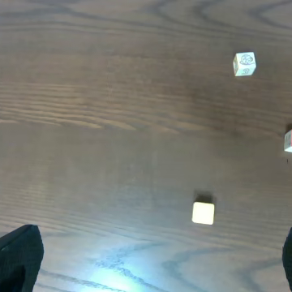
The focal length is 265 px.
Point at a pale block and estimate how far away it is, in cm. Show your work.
Pixel: (245, 63)
Endpoints: (244, 52), (244, 75)
Span in pixels = 75 - 52 = 23 px
Physical span ≈ 3.9 cm
Distance = focal length × physical span / span in pixels = 265 × 3.9 / 23 = 44.9 cm
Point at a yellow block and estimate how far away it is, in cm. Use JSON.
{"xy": [203, 212], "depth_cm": 39.3}
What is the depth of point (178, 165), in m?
0.44
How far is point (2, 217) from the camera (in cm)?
44.2
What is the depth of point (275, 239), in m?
0.41
